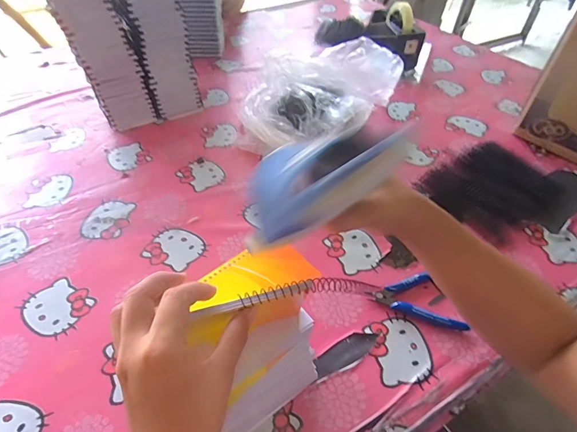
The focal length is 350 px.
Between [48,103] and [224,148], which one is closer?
[224,148]

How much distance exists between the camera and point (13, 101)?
0.811 metres

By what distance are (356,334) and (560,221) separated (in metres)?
0.391

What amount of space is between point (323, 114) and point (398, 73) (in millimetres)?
171

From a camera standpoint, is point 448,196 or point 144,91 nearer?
point 448,196

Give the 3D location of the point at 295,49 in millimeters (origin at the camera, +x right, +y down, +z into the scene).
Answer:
(21, -485, 1035)

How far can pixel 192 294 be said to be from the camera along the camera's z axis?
0.246 m

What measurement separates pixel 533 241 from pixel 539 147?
26.8 centimetres

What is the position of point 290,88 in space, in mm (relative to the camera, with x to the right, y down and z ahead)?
(4, -254, 706)

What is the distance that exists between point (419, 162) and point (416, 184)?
70 mm

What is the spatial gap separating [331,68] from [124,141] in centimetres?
42.3

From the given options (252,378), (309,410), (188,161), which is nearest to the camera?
(252,378)

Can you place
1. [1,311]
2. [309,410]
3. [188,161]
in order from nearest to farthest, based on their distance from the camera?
[309,410], [1,311], [188,161]

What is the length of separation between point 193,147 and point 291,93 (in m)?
0.219

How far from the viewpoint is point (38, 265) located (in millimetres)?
495

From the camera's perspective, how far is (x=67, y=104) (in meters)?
0.786

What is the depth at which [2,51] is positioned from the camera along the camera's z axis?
1.363 metres

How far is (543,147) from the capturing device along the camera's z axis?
0.705 m

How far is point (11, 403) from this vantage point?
14.80 inches

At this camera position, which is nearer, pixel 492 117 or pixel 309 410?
pixel 309 410

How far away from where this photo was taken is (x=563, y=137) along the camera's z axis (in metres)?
0.675

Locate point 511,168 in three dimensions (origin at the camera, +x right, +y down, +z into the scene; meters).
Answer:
(0.398, -0.084, 0.645)

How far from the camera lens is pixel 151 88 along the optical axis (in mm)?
699
